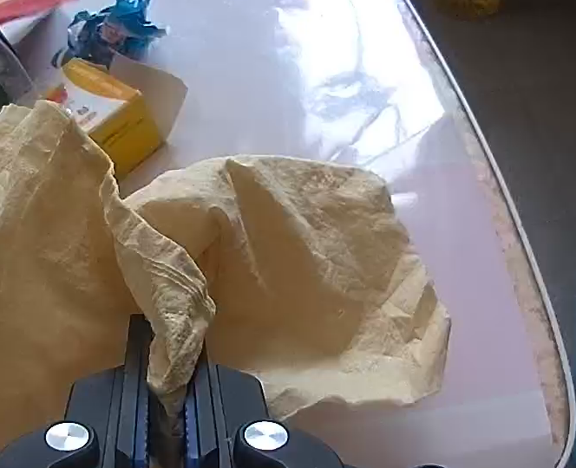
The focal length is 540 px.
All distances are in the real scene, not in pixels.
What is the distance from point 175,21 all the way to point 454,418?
0.941 feet

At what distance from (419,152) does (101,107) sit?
14.0cm

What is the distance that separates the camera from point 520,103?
33.88 inches

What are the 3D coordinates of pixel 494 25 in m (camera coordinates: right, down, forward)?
(0.452, -0.420, 1.004)

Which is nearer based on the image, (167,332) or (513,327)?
(167,332)

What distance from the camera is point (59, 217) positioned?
0.11m

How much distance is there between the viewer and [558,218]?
0.71m

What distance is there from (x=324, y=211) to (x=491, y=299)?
0.07 m

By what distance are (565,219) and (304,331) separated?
0.71 m

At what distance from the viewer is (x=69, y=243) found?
4.45 inches

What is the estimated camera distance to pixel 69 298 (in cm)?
11.2

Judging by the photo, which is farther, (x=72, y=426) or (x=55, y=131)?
(x=55, y=131)

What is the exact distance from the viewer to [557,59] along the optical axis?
0.91 m

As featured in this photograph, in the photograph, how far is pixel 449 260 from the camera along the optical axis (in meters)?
0.18

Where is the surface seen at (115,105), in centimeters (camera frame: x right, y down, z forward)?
(-7.5, -5.8, 22.3)

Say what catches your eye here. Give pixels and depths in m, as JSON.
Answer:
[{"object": "pink table", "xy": [341, 16], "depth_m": 0.287}]

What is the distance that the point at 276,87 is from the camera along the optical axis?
0.26 m
